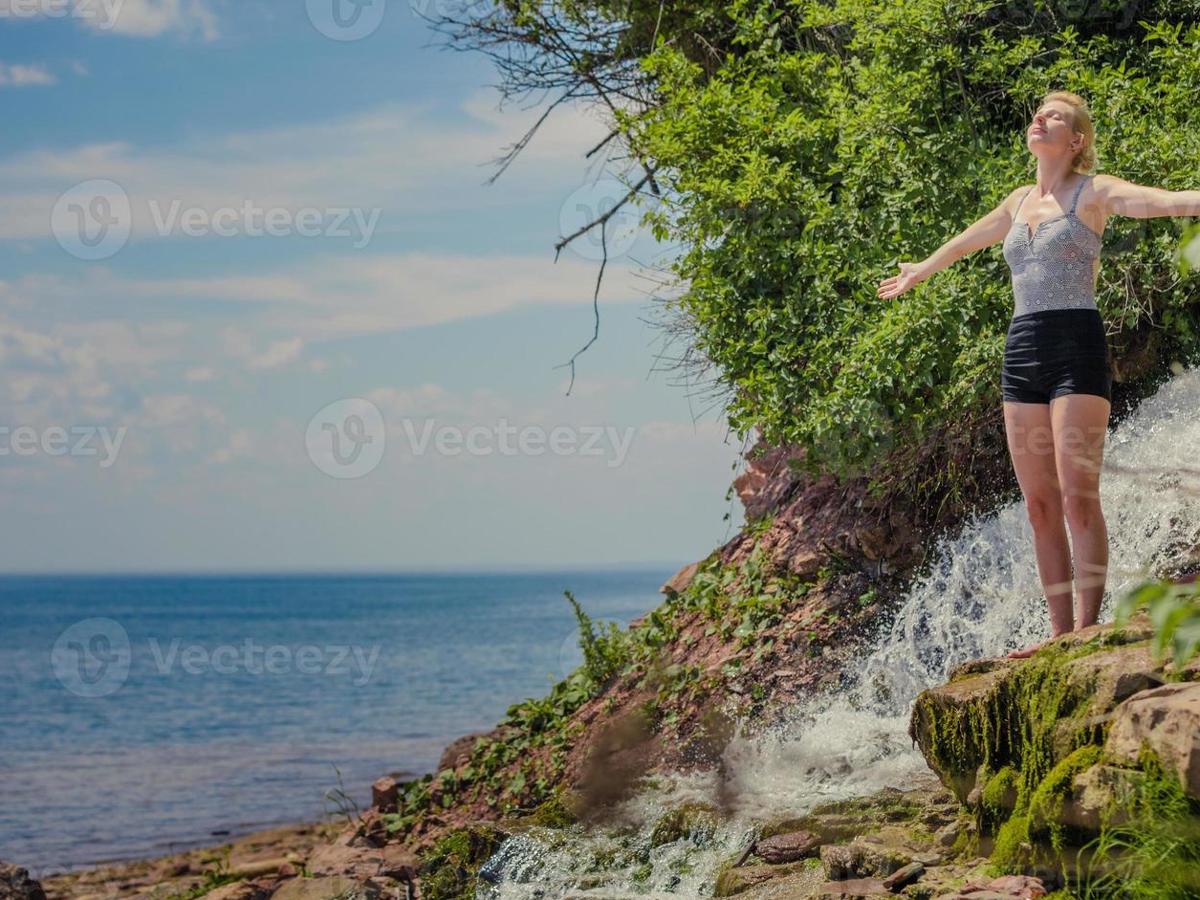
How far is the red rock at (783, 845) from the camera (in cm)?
569.9
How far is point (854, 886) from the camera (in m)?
4.699
